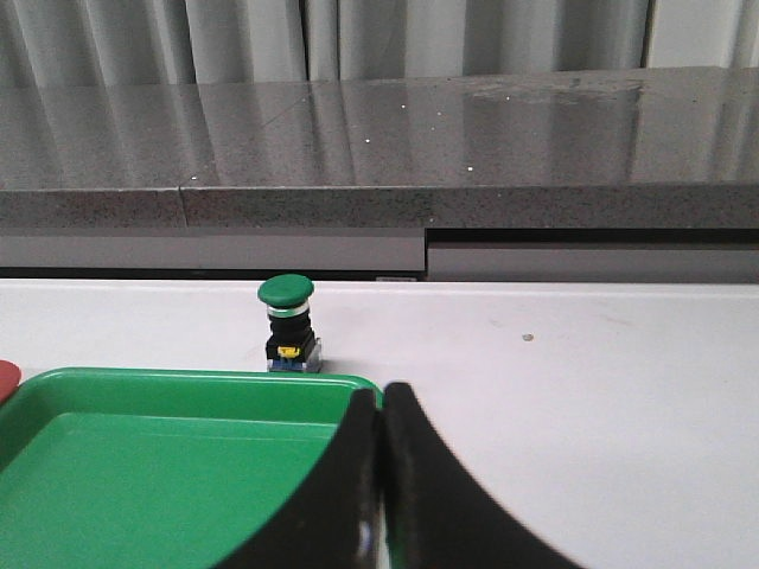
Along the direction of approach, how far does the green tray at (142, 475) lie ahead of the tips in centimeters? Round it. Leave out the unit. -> 19
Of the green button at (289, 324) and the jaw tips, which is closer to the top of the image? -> the green button at (289, 324)
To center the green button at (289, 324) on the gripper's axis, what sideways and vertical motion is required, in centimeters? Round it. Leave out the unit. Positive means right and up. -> [-6, -10]
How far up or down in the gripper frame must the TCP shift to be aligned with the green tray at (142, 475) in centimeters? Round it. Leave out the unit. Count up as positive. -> -17
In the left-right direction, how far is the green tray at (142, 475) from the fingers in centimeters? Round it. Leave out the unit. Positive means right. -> -14
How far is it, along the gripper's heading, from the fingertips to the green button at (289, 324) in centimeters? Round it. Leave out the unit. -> 26
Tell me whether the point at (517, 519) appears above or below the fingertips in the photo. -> below
